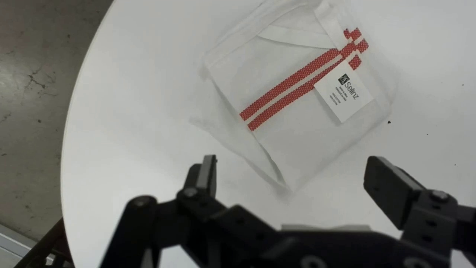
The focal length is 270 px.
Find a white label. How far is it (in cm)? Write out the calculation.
Location: (341, 88)
Opposite edges: (329, 72), (358, 110)
Span in pixels = sqrt((358 - 329)**2 + (110 - 72)**2) = 48 px
Real span ~ 5.4 cm
Depth = focal length * real span / span in pixels = 270 * 5.4 / 48 = 30.4 cm
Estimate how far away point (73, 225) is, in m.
0.371
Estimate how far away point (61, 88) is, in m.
1.123
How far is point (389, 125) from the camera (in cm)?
30.9
